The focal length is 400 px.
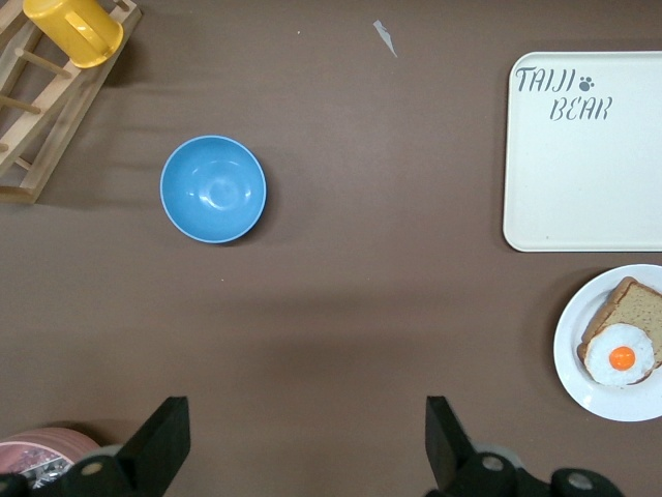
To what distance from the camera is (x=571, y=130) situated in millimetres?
543

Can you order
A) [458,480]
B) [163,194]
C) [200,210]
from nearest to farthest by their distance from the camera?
[458,480], [163,194], [200,210]

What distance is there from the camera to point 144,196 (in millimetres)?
559

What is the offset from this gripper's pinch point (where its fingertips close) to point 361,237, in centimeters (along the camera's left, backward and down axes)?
(-4.9, -39.8, -8.4)

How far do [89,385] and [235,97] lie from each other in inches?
18.45

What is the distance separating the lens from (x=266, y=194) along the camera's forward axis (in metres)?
0.518

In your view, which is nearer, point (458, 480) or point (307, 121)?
point (458, 480)

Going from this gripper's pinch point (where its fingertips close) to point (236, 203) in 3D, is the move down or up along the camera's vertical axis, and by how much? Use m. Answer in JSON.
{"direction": "up", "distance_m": 0.130}

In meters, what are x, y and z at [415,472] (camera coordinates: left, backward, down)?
(-0.121, -0.596, 0.328)

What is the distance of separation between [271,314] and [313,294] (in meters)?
0.067

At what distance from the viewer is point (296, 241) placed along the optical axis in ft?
1.848

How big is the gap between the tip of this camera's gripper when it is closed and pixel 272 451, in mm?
497

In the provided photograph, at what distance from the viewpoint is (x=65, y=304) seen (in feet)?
1.888

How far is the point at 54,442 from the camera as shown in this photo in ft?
1.758

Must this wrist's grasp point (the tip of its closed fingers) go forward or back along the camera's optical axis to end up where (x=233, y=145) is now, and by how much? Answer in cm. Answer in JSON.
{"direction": "forward", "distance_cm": 34.3}

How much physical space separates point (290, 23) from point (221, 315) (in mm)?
412

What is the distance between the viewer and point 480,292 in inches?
22.39

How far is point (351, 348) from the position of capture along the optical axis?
578 millimetres

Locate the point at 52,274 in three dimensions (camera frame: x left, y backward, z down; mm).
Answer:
(405, -571, 31)

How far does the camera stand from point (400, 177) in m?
0.553

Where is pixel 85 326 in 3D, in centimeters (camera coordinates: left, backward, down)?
(36.2, -57.9, 10.7)

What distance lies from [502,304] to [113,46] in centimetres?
60.3

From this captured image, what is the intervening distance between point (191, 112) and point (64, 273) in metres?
0.295

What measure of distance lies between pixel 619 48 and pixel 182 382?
2.507ft

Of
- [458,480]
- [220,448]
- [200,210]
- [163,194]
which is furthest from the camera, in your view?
[220,448]
